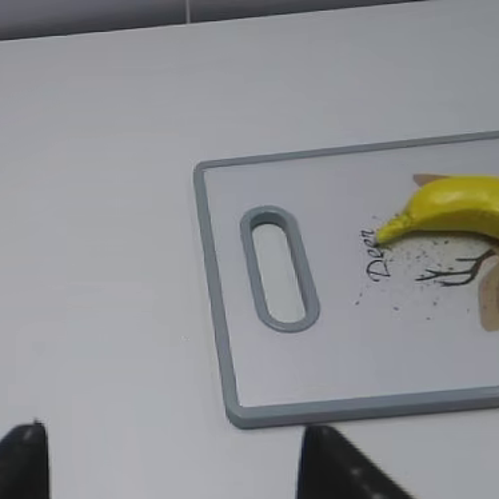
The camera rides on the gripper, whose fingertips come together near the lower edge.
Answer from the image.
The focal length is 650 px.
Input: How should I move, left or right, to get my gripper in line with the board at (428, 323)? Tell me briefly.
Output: Looks like right.
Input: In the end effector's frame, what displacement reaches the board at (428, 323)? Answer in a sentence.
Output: It's 159 millimeters to the right, 81 millimeters down and 270 millimeters forward in the gripper's frame.
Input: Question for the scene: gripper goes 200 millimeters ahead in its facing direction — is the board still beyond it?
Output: Yes
